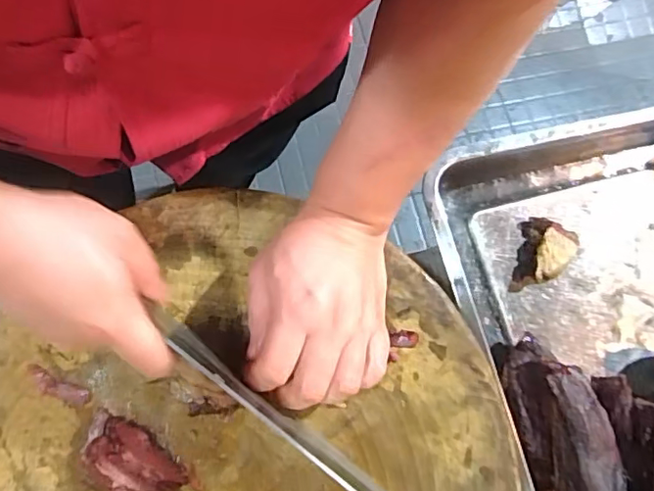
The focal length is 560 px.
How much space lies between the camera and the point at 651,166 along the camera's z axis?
0.571 meters

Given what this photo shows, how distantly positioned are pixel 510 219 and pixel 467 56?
0.260 metres

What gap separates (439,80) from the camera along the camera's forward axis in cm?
32.3

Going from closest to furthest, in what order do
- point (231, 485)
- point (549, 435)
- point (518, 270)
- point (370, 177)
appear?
1. point (370, 177)
2. point (231, 485)
3. point (549, 435)
4. point (518, 270)

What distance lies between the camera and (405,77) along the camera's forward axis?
327mm

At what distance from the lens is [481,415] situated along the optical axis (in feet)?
1.401

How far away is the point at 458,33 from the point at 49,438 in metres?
0.379

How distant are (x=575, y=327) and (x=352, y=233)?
0.261 metres

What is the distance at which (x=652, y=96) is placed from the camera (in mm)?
1586

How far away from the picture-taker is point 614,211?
1.848ft

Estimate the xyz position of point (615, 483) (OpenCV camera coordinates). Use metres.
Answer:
(0.211, 0.174, 0.454)

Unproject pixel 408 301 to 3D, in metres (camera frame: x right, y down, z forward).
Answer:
(0.059, 0.040, 0.432)

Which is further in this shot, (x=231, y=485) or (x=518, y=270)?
(x=518, y=270)

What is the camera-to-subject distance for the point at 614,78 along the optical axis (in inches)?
63.78

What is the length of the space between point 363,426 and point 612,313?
272mm

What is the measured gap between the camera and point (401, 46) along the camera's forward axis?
1.054 ft

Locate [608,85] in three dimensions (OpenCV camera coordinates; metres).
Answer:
(0.774, -0.450, 1.616)

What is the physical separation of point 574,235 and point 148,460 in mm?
415

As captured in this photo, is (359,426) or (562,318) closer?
(359,426)

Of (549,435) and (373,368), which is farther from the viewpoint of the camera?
(549,435)

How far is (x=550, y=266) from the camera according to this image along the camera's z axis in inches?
20.47

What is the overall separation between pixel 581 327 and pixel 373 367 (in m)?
0.247

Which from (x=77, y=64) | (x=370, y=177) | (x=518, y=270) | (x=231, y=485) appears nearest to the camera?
(x=77, y=64)
